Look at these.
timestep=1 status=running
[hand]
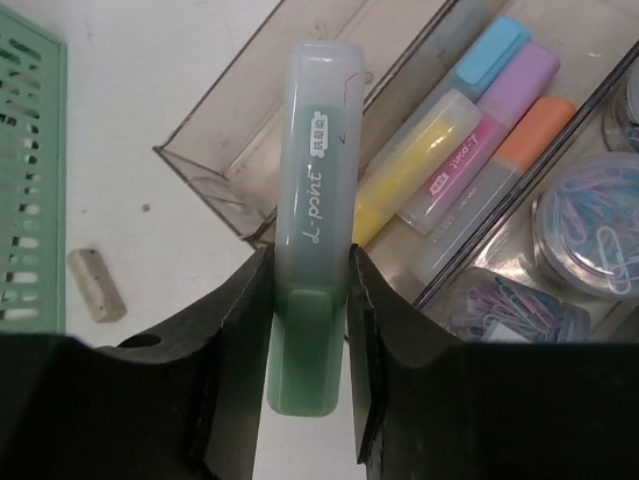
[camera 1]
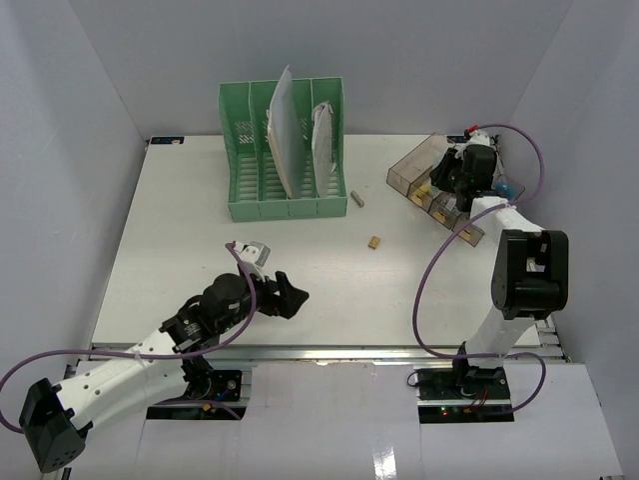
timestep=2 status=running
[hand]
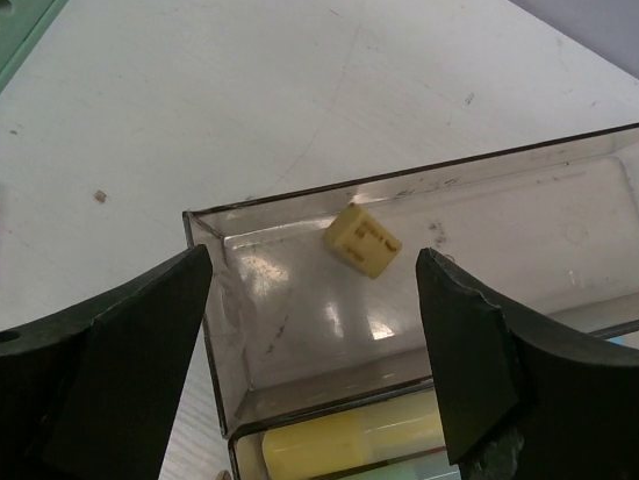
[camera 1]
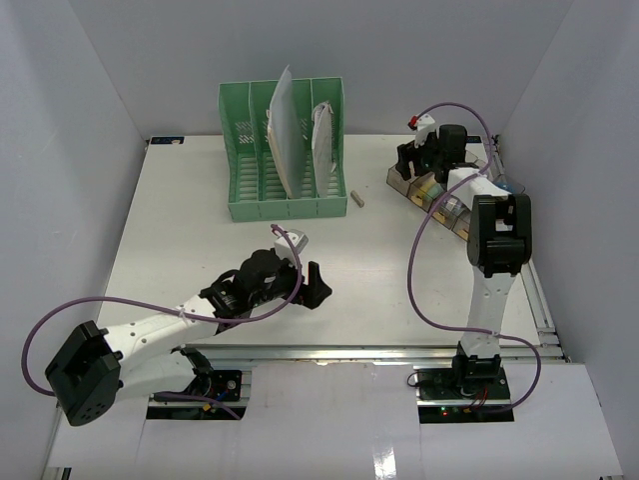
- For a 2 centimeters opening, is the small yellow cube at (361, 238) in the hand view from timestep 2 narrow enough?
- no
